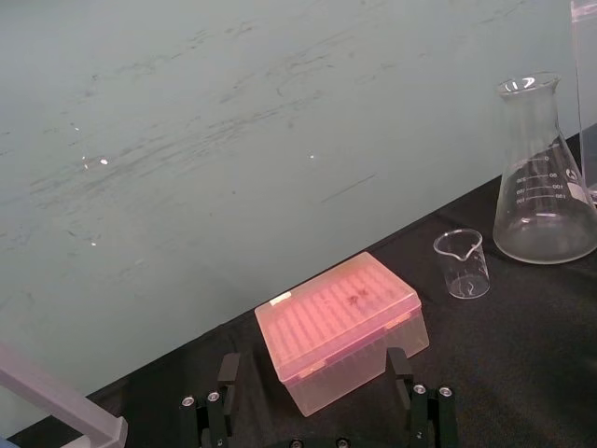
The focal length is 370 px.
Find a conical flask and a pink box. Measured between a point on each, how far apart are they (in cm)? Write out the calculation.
Conical flask: pixel (546, 178), depth ≈ 29.5 cm
Pink box: pixel (340, 327), depth ≈ 27.3 cm
Gap in the image plane ≈ 20.2 cm
Depth gap = 29.5 - 27.3 = 2.2 cm
Total distance = sqrt(gap in the image plane^2 + depth gap^2) = sqrt(20.2^2 + 2.2^2) = 20.3 cm
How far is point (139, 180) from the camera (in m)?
0.56
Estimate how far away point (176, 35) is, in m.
0.53
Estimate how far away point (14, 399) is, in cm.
60.0
